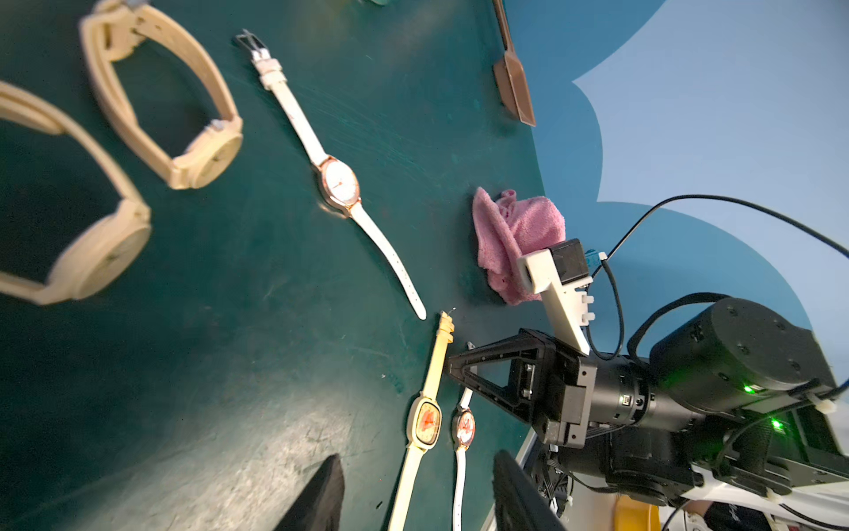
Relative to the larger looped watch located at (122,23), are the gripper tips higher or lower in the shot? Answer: Lower
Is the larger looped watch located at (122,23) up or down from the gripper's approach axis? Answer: Up
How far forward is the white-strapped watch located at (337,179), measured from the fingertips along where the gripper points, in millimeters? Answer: 140 millimeters
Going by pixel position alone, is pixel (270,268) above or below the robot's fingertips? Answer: Above
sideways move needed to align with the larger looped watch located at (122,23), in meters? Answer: Left by 0.113 meters
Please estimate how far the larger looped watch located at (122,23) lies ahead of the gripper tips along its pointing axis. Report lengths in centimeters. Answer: 8.3 centimeters
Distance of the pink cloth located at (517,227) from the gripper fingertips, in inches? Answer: 12.1 inches
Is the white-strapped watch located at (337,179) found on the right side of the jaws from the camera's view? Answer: No
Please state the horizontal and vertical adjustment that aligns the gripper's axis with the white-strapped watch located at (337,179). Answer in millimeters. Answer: Left by 53 millimeters / up by 60 millimeters
